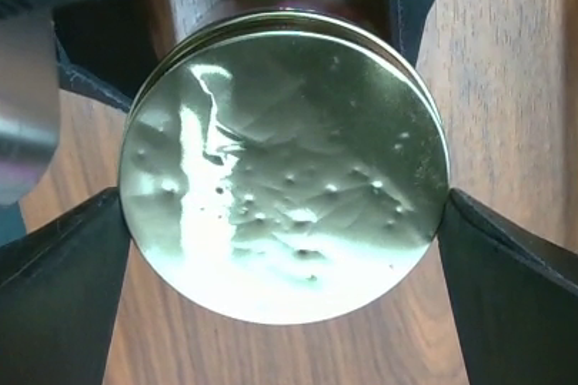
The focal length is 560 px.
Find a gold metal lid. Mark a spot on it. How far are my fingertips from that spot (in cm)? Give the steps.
Where the fingertips would meet: pixel (283, 180), depth ≈ 14.9 cm
Gold metal lid: pixel (284, 183), depth ≈ 13.6 cm
Forward = object depth − fingertip depth = 13.6 − 14.9 = -1.3 cm
Right of the fingertips ≈ 0.1 cm
Down from the fingertips ≈ -0.1 cm
Total distance = √(forward² + right² + down²) = √((-1.3)² + 0.1² + (-0.1)²) = 1.3 cm
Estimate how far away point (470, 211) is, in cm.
12.7
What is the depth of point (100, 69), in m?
0.153
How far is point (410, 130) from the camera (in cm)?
13.1
